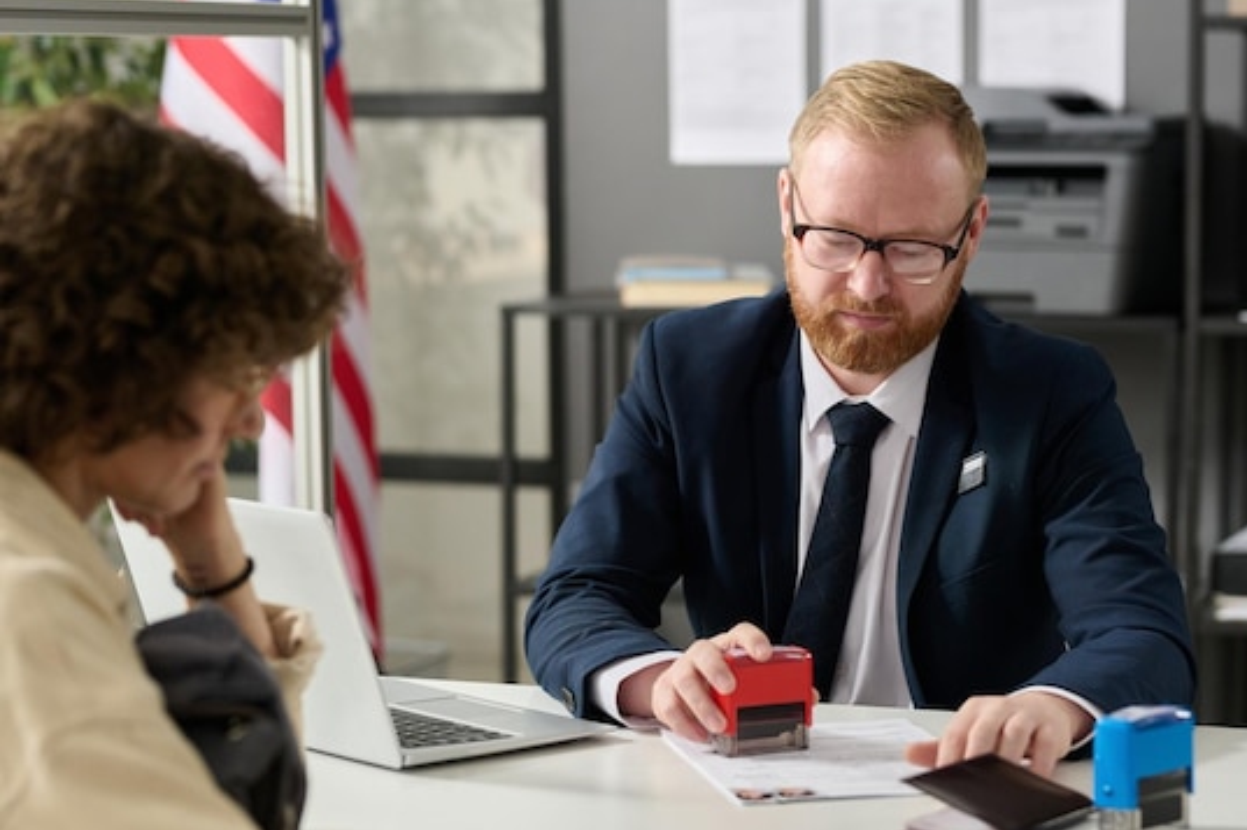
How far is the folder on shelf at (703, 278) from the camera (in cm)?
441.8
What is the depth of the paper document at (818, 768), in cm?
197.7
